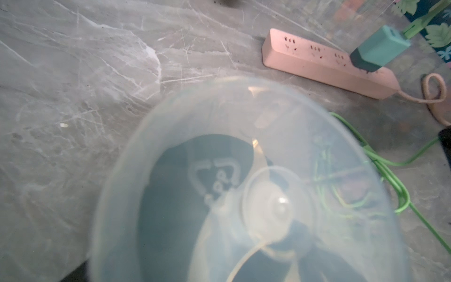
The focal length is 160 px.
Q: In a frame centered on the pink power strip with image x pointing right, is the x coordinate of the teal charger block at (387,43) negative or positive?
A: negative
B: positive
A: B
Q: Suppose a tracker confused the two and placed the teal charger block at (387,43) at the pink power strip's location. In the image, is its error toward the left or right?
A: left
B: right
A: A
